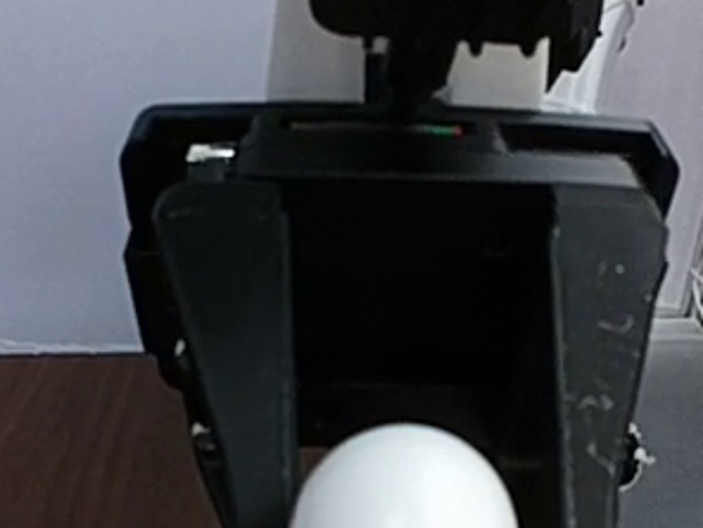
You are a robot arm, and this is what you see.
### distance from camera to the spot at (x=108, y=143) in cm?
The depth is 64.5 cm.

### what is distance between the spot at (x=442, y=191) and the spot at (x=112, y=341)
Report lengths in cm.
I get 64.5 cm.

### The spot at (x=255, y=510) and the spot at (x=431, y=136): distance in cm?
Close to 7.2 cm.

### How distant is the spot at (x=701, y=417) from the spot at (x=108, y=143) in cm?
It's about 53.3 cm.

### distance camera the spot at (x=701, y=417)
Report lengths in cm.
Roughly 58.4 cm.

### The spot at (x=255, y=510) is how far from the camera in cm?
Somewhere near 9.6 cm.

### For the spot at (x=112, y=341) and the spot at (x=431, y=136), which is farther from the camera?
The spot at (x=112, y=341) is further away.

